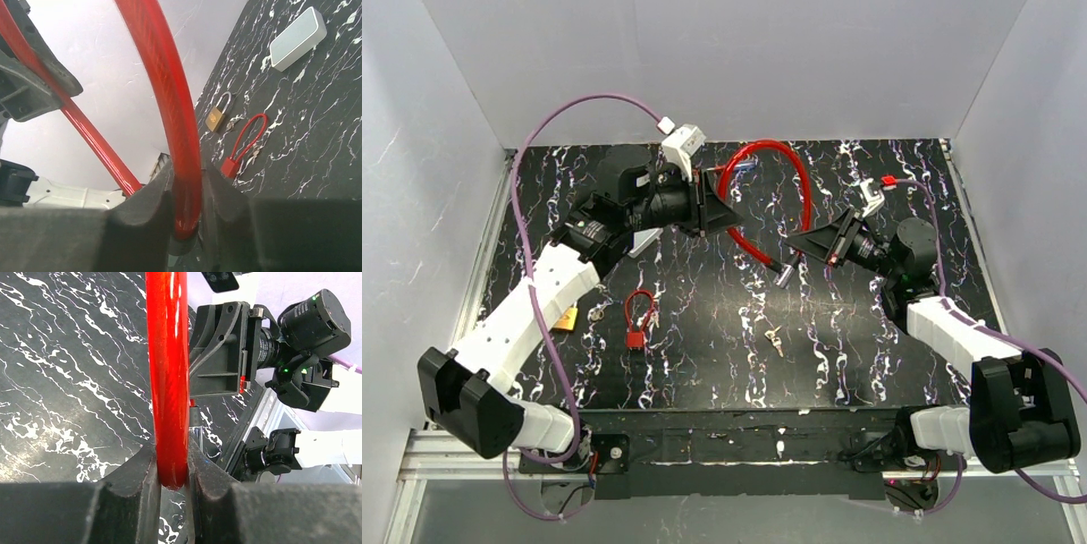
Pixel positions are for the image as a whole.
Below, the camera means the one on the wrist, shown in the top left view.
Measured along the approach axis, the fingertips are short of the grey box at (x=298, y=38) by 33 centimetres.
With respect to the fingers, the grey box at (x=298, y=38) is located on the right.
